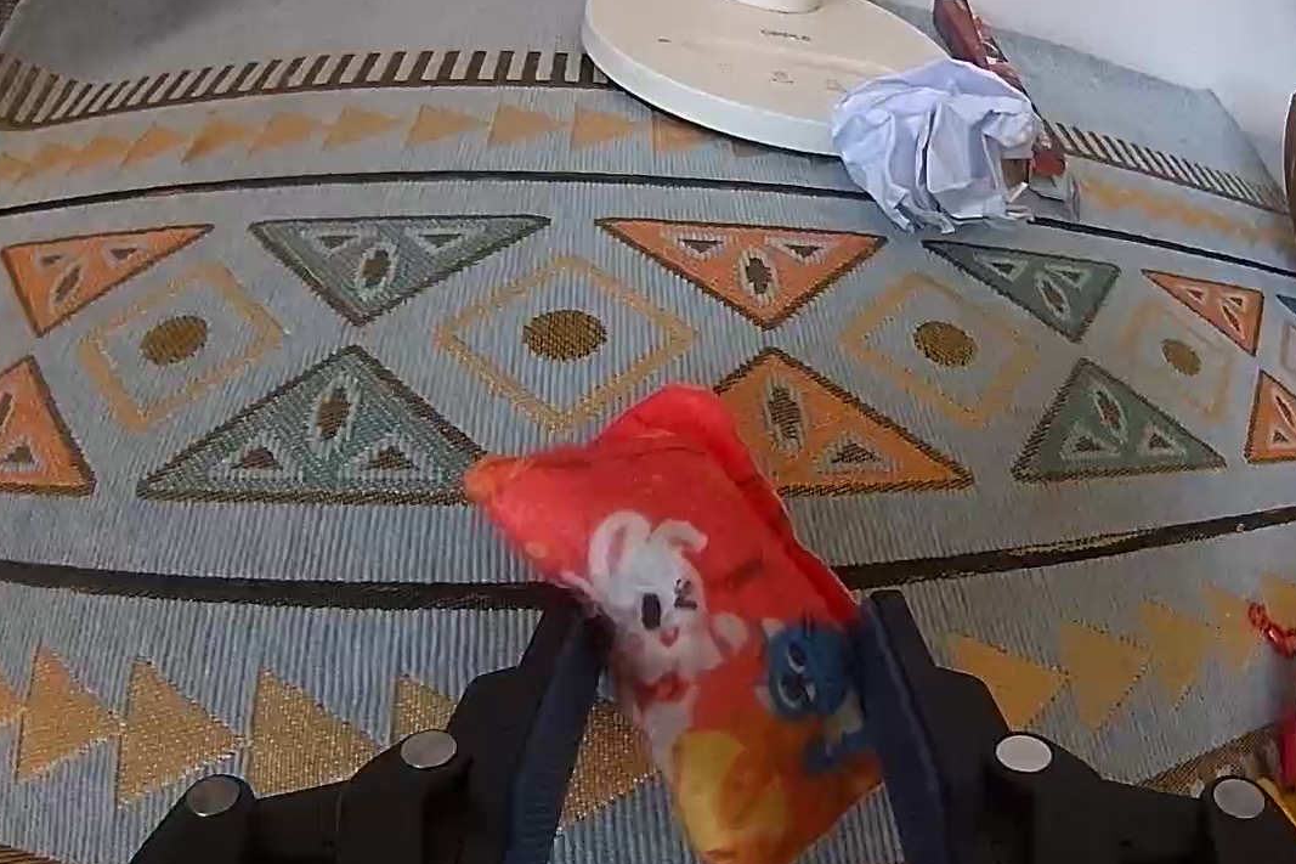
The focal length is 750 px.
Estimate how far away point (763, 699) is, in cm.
9.8
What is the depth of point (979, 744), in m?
0.08
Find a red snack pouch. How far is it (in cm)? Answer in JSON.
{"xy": [701, 622], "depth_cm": 10.2}
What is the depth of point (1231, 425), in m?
0.20
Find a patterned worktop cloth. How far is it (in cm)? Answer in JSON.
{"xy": [245, 361], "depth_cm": 14.6}
